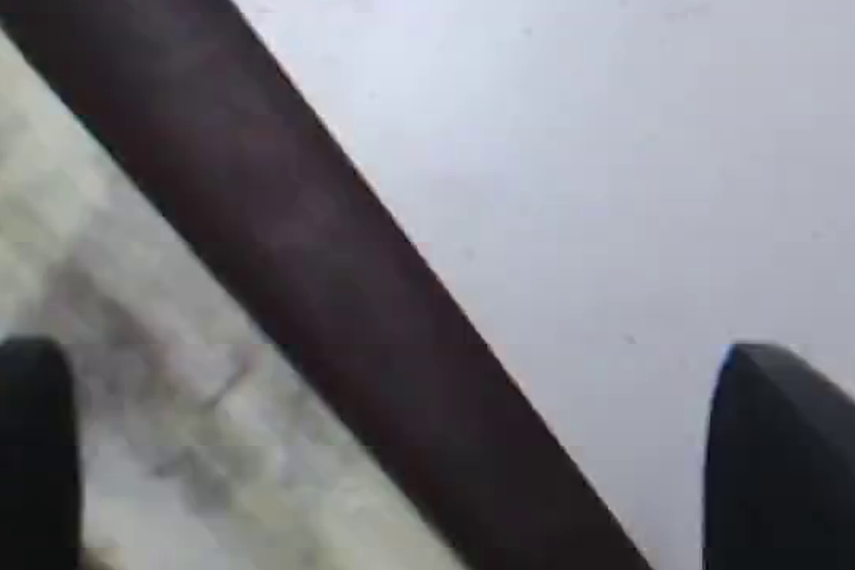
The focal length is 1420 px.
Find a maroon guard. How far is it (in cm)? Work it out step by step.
Location: (158, 85)
Edges: (164, 214), (305, 100)
Size in the image = √((305 − 164)² + (214 − 100)²) = 181 px
Real size ≈ 2.4 cm
Distance from the camera = focal length × real size ÷ size in the image = 1420 × 2.4 ÷ 181 = 18.8 cm
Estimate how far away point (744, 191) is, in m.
0.189
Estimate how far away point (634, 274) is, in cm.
18.6
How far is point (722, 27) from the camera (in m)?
0.195
